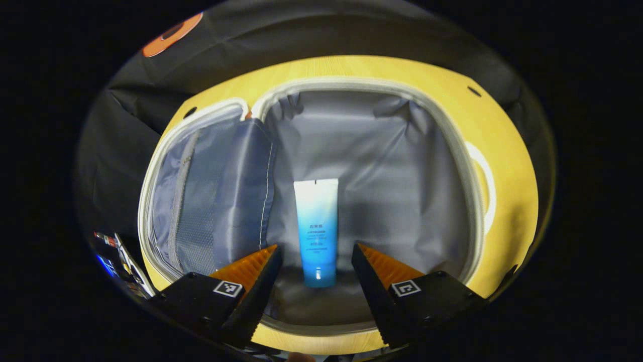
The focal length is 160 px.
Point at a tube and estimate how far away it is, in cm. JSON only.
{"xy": [318, 249], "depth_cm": 12.0}
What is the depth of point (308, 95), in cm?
16.9
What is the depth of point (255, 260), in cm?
10.0
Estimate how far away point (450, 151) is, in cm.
12.2
